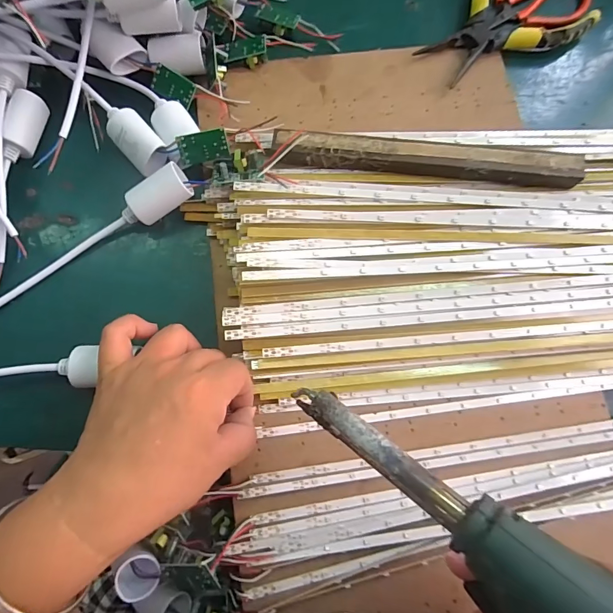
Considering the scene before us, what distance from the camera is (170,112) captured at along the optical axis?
287 mm

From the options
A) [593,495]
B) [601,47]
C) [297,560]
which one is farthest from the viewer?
[601,47]

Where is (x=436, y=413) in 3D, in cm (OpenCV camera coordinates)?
(8.8, 7.5, 28.3)

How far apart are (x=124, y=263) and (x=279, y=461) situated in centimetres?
18.0

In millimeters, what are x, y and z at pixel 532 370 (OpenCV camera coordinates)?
(156, 45, 291)

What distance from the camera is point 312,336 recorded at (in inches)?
9.96

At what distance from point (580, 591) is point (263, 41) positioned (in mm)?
380

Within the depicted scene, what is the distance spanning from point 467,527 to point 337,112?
0.300 meters

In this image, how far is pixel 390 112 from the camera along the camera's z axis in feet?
1.086

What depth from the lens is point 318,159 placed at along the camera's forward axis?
29.0cm

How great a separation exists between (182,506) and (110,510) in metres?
0.036

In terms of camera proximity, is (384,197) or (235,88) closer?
(384,197)

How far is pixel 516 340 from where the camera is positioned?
10.96 inches

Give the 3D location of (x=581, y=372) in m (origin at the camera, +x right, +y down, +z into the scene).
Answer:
(0.190, 0.046, 0.295)

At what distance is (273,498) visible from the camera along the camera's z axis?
25.8 centimetres

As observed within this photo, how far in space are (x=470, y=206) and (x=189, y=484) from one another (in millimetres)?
252

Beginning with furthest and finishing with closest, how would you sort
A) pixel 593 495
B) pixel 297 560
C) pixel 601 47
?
1. pixel 601 47
2. pixel 593 495
3. pixel 297 560

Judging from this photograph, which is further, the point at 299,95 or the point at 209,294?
the point at 299,95

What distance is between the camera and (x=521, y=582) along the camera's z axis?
0.152 m

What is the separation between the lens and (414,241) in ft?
0.891

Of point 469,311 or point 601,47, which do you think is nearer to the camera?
point 469,311

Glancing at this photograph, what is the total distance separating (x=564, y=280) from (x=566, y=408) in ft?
0.297

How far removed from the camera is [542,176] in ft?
0.951
